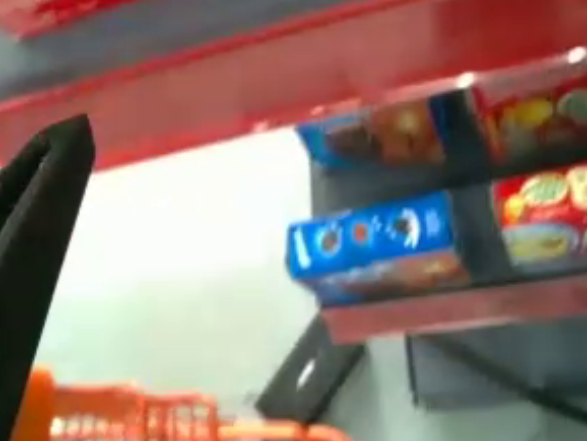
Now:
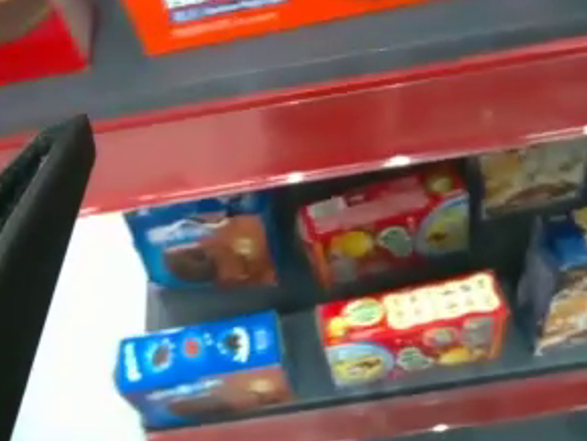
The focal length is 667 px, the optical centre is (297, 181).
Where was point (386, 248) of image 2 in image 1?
[567, 116]
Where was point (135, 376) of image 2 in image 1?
[306, 262]
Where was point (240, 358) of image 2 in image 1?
[410, 242]
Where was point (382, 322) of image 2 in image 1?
[567, 200]
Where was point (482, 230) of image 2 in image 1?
out of view
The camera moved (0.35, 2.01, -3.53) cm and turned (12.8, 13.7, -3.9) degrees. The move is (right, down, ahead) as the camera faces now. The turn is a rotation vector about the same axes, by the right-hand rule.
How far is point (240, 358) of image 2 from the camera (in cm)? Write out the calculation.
Match in image 1: (410, 242)
Lens distortion: small
Corrected for the turn = (410, 242) rotated by (-12.8, -13.7, 3.9) degrees = (241, 399)
Parallax in y = 399 − 358 = 41 px
Pixels from centre = 399 − 181 = 218 px
Depth = (focal length × move down − pixels from centre × move ahead) ÷ parallax = (667 × 2.01 − 218 × (-3.53)) ÷ 41 = (1340.67 − (-769.54)) ÷ 41 = 2110.21 ÷ 41 = 51.5 cm
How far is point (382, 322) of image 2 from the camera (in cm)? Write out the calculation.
Match in image 1: (567, 200)
Lens distortion: small
Corrected for the turn = (567, 200) rotated by (-12.8, -13.7, 3.9) degrees = (393, 360)
Parallax in y = 360 − 322 = 38 px
Pixels from centre = 360 − 181 = 179 px
Depth = (focal length × move down − pixels from centre × move ahead) ÷ parallax = (667 × 2.01 − 179 × (-3.53)) ÷ 38 = (1340.67 − (-631.87)) ÷ 38 = 1972.54 ÷ 38 = 51.9 cm
